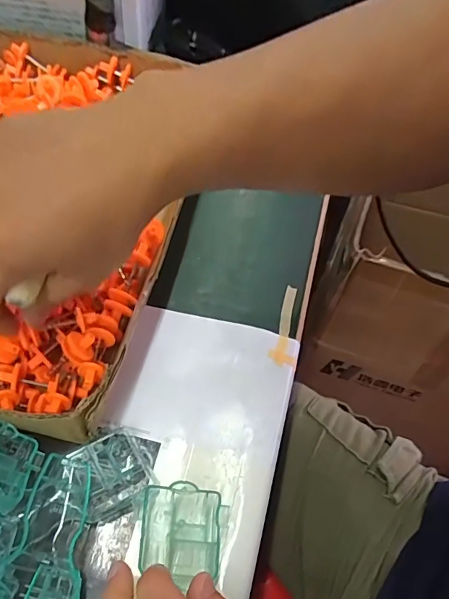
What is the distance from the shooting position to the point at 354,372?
83.8 cm

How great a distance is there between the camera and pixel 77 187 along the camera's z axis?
0.23 meters

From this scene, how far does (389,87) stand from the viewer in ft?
0.85

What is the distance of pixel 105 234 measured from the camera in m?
0.25

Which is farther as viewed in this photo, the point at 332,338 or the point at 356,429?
the point at 332,338

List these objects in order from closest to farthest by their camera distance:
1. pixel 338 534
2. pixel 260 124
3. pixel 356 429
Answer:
pixel 260 124 < pixel 338 534 < pixel 356 429

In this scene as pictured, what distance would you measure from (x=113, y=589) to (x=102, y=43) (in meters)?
0.49

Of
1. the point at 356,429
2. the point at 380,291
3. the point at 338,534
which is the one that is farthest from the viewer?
the point at 380,291

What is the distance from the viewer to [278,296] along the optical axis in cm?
39.5

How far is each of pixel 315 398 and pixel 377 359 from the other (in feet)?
1.05

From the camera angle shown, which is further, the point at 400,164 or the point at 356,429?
the point at 356,429

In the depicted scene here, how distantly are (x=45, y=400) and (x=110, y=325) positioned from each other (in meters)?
0.07

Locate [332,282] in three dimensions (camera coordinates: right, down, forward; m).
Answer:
(0.155, -0.007, 0.723)

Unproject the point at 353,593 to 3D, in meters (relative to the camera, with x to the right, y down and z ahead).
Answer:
(0.120, 0.264, 0.353)

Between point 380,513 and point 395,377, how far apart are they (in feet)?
1.45

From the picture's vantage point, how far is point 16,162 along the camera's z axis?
234 mm

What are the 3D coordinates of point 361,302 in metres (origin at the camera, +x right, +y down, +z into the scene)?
(0.203, 0.023, 0.728)

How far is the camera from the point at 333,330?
0.78 m

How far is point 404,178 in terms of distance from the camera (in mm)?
288

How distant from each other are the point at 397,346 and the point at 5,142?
0.66 meters

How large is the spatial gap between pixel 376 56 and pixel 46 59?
0.37 metres

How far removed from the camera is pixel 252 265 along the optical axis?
1.342ft

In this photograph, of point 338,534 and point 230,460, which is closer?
point 230,460
